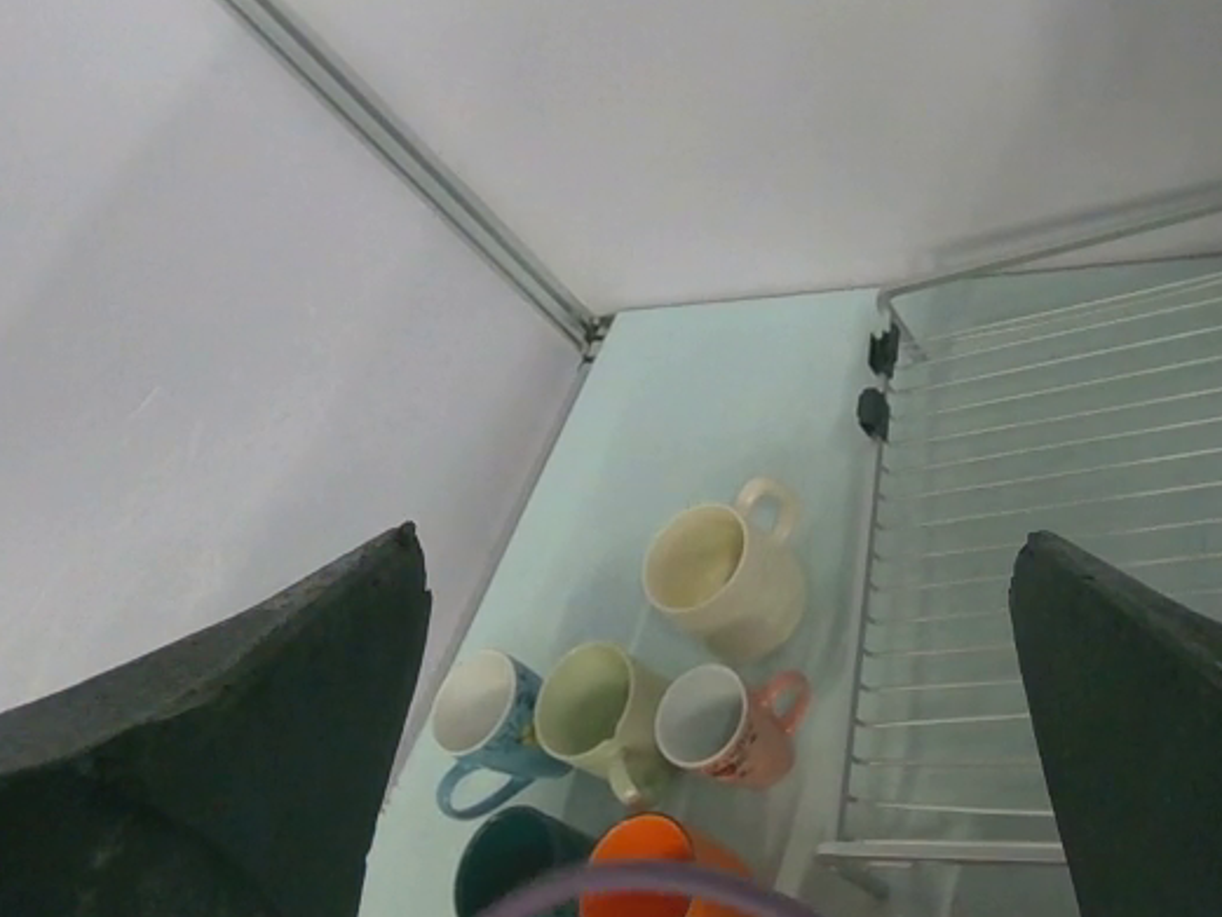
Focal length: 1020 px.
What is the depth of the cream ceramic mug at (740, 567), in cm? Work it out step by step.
True span ≈ 11.8 cm
Edge pixels: (685, 512), (796, 623)
Span in the image = sqrt((796 - 685)^2 + (623 - 512)^2) = 157 px
Distance = focal length * true span / span in the image = 1020 * 11.8 / 157 = 76.7 cm
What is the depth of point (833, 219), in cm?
86.2
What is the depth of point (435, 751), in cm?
89.1
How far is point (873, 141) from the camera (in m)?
0.771
